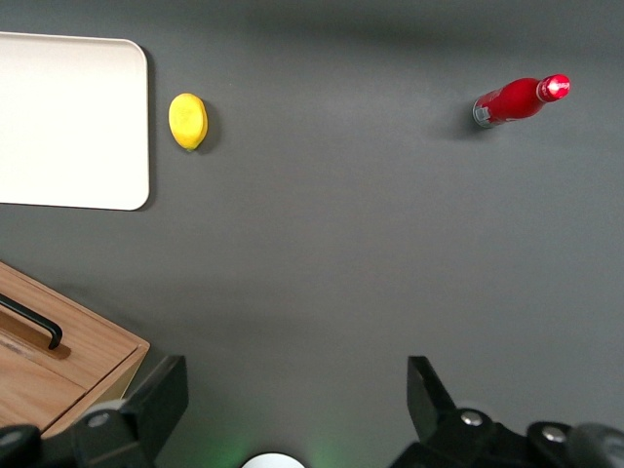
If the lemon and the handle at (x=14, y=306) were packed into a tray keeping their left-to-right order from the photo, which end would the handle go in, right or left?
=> Left.
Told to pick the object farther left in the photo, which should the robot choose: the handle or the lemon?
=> The handle.
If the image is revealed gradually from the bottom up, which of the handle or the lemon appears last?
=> The lemon.
